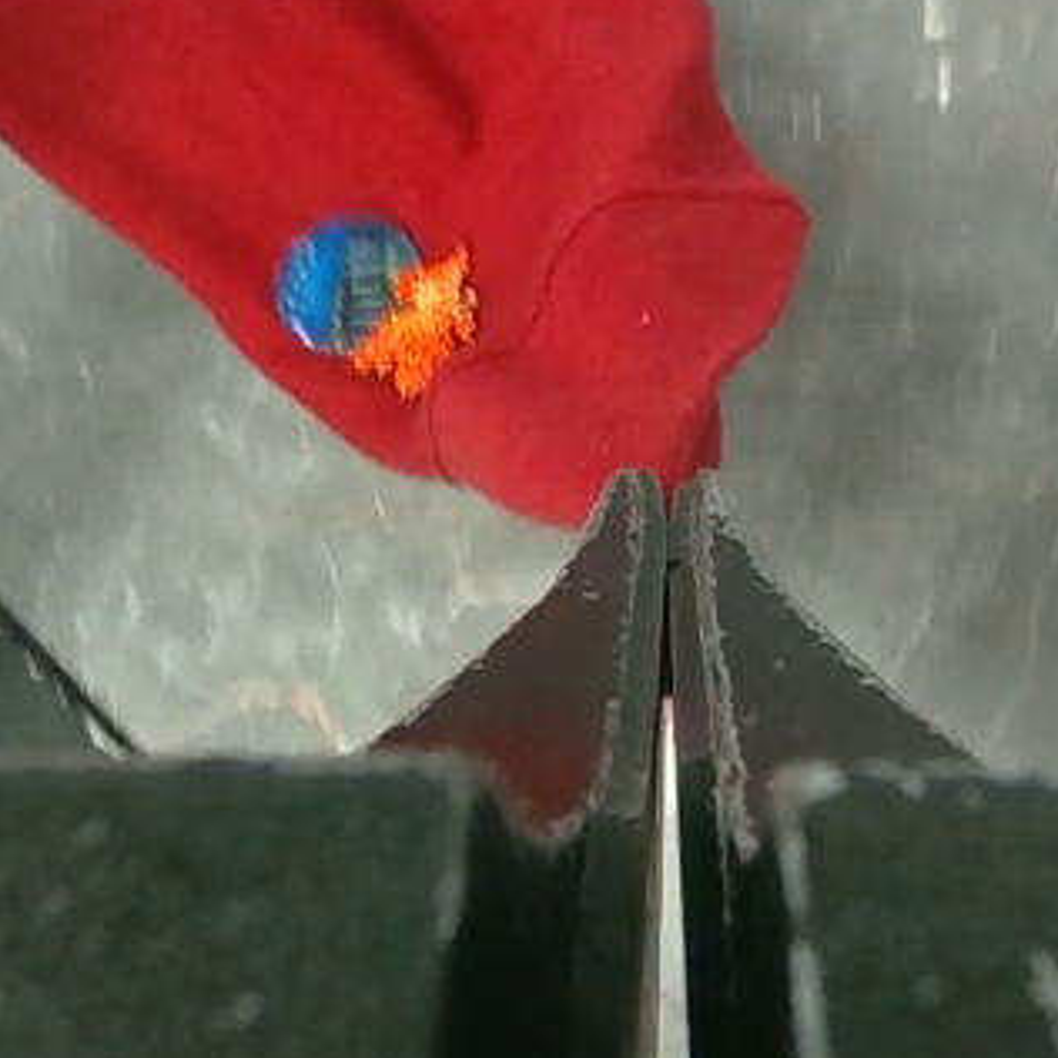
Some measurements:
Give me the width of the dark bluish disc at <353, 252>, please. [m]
about 0.034 m
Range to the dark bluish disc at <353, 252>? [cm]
about 44.2 cm
